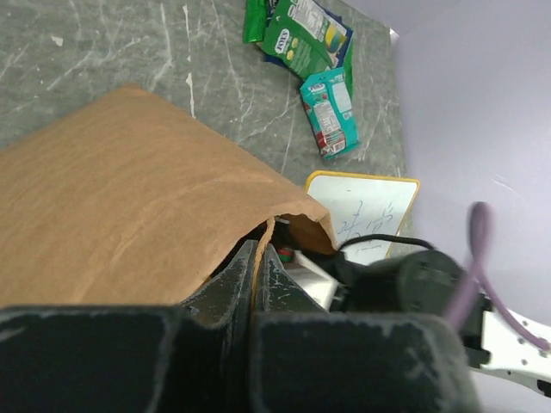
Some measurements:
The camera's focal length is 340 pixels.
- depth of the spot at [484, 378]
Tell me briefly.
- It's 79.9 cm away.
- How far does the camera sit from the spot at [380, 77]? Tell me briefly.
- Somewhere near 86.6 cm.
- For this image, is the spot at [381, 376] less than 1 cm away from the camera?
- No
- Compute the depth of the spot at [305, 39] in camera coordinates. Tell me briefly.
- It's about 61.4 cm away.
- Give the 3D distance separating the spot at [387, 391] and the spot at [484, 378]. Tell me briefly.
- Roughly 99.3 cm.
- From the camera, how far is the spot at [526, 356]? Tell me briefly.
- Close to 29.4 cm.
